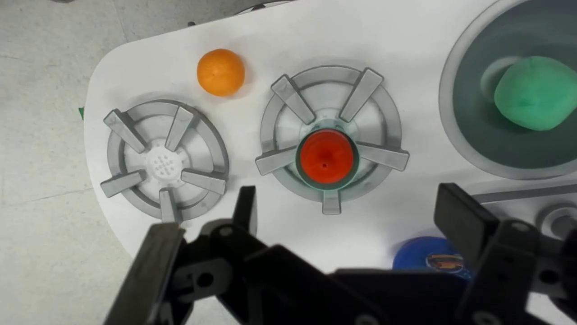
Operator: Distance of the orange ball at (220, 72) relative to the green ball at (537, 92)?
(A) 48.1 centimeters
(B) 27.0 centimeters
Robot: B
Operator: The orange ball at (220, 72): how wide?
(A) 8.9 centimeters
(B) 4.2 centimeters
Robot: B
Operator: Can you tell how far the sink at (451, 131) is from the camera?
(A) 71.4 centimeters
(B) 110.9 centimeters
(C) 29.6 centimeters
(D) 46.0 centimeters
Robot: C
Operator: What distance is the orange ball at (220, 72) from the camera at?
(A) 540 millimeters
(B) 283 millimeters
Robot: B
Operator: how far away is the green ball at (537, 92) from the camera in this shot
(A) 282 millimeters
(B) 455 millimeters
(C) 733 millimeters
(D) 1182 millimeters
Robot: A
